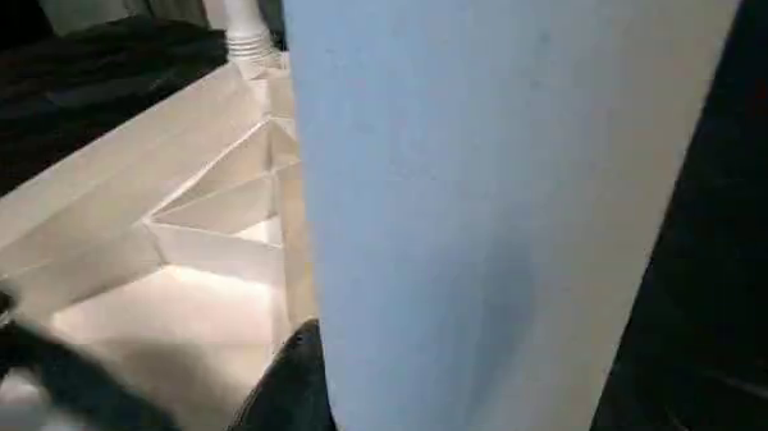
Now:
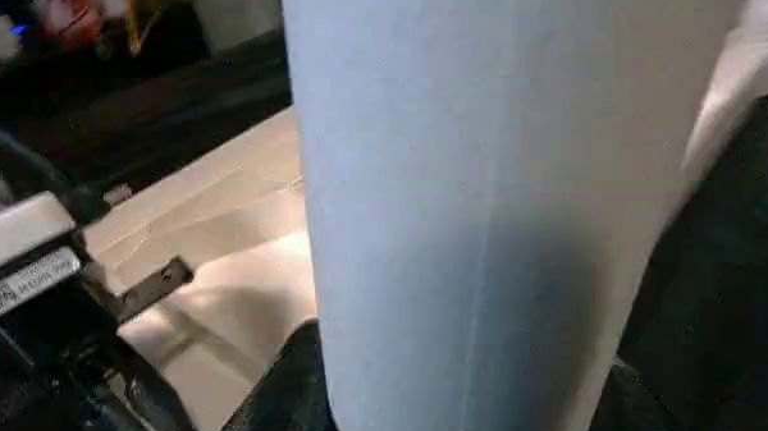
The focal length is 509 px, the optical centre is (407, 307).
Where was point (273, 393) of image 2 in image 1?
on the gripper
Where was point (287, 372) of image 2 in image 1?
on the gripper
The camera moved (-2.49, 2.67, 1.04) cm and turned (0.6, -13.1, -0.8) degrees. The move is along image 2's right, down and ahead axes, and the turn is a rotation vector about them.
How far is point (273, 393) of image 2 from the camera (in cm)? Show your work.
Match in image 1: it moves with the camera, so can't triangulate
Estimated depth: about 6.9 cm
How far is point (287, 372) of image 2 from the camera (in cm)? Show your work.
Match in image 1: it moves with the camera, so can't triangulate
Estimated depth: about 7.2 cm
